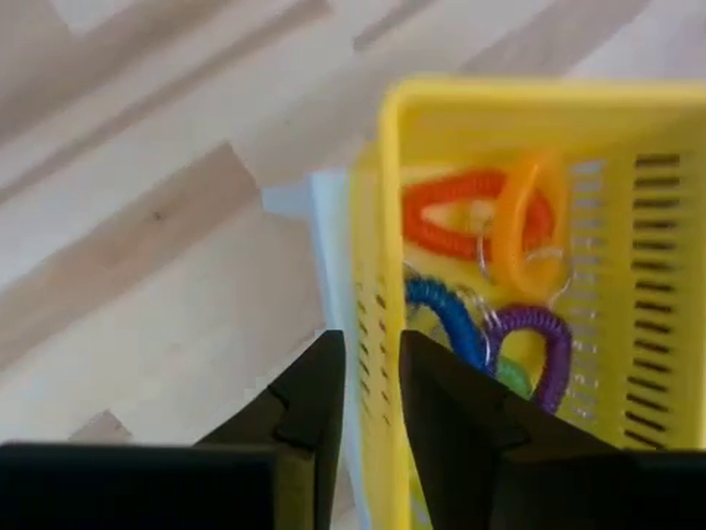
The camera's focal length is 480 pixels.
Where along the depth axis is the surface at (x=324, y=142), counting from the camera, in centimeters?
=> Approximately 30.4 cm.
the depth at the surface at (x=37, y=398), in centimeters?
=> Approximately 26.3 cm.
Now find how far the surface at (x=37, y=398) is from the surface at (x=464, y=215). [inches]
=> Approximately 10.0 in.
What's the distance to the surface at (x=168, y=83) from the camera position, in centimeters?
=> Approximately 26.8 cm.
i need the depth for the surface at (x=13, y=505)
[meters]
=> Approximately 0.035 m.
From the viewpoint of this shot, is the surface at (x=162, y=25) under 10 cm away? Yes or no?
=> No.
